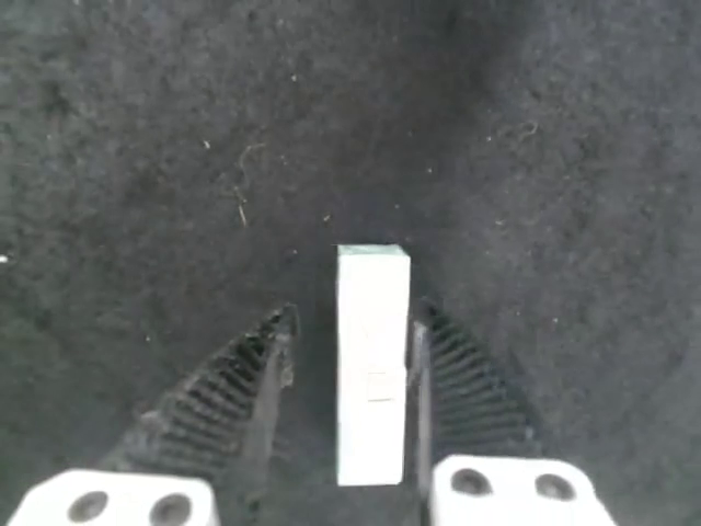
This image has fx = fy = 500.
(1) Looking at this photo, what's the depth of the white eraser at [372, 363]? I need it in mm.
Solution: 122 millimeters
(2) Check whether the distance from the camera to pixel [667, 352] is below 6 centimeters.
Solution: nope
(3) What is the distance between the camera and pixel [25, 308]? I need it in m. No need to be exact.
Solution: 0.13 meters
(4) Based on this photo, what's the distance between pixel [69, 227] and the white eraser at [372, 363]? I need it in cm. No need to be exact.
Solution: 8 centimeters
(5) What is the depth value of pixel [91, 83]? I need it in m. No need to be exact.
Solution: 0.12 meters
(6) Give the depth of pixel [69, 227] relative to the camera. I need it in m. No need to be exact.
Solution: 0.13 meters
